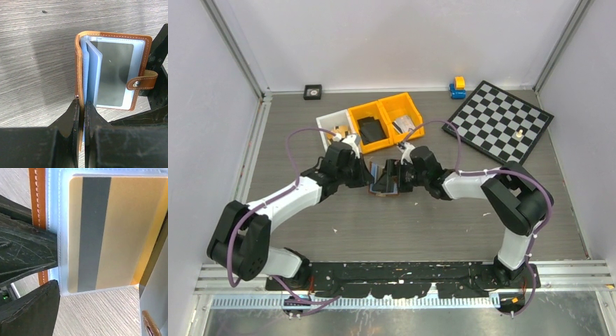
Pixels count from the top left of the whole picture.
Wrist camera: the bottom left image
Q1. Can you estimate how far point (80, 235) is from point (110, 251)? Answer in inches.
A1. 0.8 in

Q2. How distant is point (72, 272) from the gold credit card at (125, 235)? Answer in inches.
A2. 1.6 in

Q3. distance from camera to the gold credit card at (125, 235)? Answer in inches.
A3. 4.7 in

Q4. Tell me the distance from the camera to point (72, 272). Answer in inches.
A4. 5.4 in

Q5. Quick one: point (110, 251) nearer the lens than point (107, 193)?
A5. no

Q6. How far does point (158, 201) lie from the point of view of this shot? Answer in inches.
A6. 4.2 in

